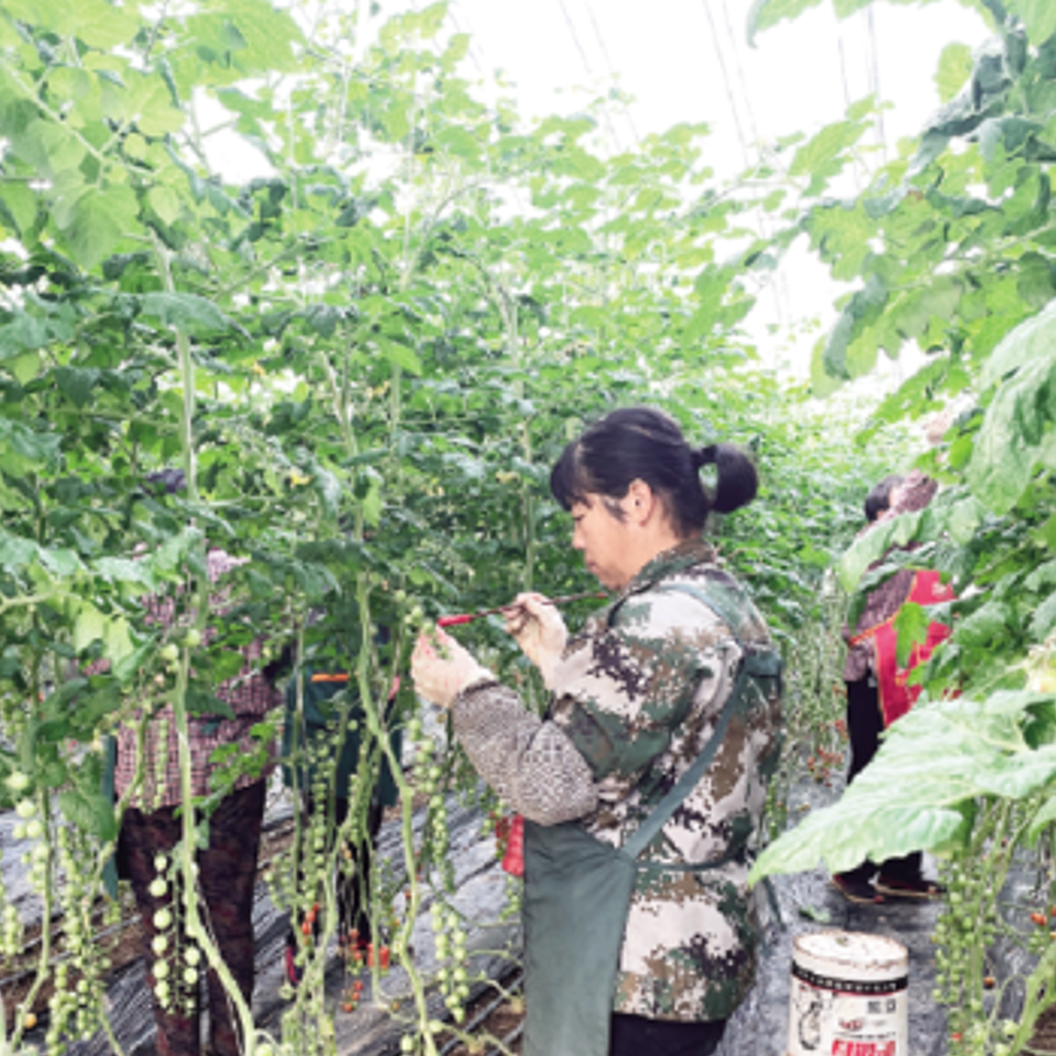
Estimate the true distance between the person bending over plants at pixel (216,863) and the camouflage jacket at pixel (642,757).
~4.7 feet.
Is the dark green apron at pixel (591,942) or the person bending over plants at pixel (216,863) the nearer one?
The dark green apron.
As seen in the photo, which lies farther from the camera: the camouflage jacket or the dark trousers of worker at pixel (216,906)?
The dark trousers of worker.
